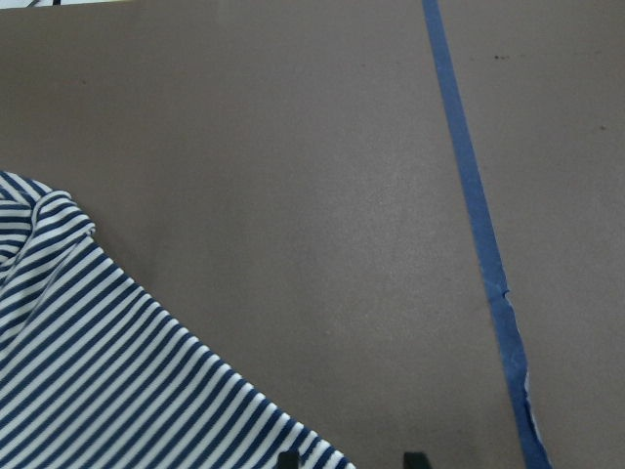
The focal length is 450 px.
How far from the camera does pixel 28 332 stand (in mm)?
192

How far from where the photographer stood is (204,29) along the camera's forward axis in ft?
0.961

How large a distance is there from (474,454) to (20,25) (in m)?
0.366

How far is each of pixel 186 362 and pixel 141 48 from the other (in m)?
0.205

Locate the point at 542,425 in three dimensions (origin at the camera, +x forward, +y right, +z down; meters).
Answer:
(0.171, 0.087, 0.073)

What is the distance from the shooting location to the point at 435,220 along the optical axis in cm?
21.7

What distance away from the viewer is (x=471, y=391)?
0.586ft

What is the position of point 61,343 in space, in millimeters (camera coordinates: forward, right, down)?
(192, -108, 47)

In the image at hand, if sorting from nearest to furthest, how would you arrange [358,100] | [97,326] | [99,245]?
[97,326] < [99,245] < [358,100]

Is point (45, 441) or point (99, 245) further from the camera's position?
point (99, 245)

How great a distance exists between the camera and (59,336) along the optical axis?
7.60 inches

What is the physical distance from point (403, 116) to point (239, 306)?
13.7 centimetres

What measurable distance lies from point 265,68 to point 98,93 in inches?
3.95

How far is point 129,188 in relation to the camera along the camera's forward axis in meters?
0.235

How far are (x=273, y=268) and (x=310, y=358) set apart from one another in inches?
1.76

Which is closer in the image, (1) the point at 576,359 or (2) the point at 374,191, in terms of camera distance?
(1) the point at 576,359

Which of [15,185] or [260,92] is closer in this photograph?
[15,185]

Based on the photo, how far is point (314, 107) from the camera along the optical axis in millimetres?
256

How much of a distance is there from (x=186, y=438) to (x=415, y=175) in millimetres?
159

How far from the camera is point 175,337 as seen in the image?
0.192 meters

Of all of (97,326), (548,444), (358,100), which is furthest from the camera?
(358,100)

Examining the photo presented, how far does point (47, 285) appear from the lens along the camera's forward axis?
0.201 meters

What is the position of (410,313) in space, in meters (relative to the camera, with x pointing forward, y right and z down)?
(0.195, 0.042, 0.035)
